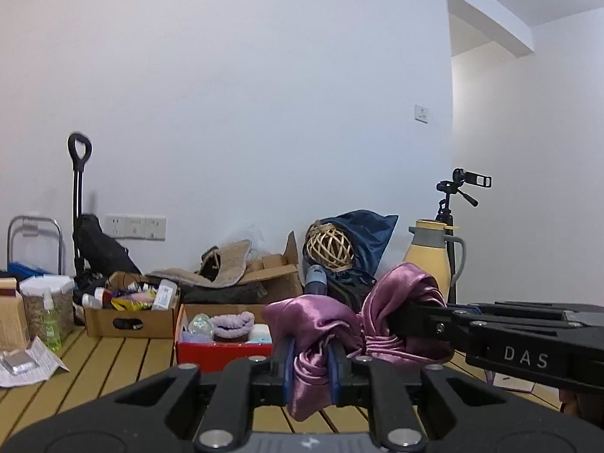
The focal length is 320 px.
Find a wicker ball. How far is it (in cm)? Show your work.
Pixel: (328, 245)
Edges: (306, 247), (352, 247)
Span in pixels = 352 - 306 = 46 px
Physical span ~ 17.9 cm
Distance from the camera = focal length * physical span / span in pixels = 320 * 17.9 / 46 = 124.5 cm
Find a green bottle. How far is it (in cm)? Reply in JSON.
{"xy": [50, 319], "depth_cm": 47.7}
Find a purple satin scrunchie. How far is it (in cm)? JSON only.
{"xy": [309, 319], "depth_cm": 14.6}
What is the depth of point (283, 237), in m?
1.32
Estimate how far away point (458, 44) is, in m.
2.29
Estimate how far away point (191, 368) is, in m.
0.10
